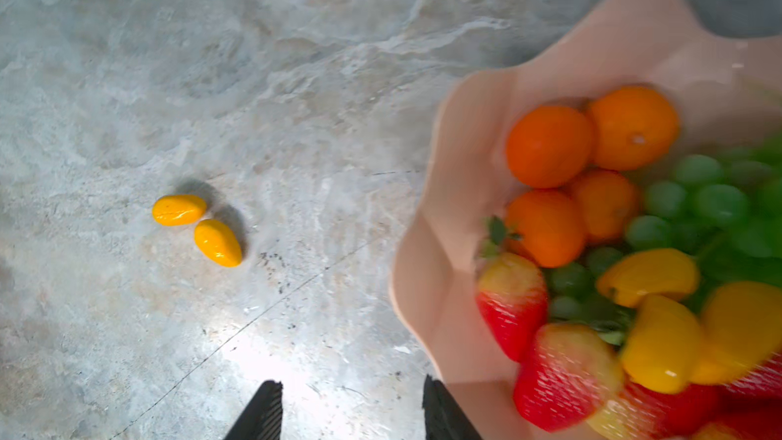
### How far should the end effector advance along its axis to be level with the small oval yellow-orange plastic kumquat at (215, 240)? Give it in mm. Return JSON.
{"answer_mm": 138}

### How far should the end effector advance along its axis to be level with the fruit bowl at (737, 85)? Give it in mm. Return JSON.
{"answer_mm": 115}

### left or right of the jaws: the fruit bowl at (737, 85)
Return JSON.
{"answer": "right"}

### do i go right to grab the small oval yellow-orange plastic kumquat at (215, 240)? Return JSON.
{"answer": false}

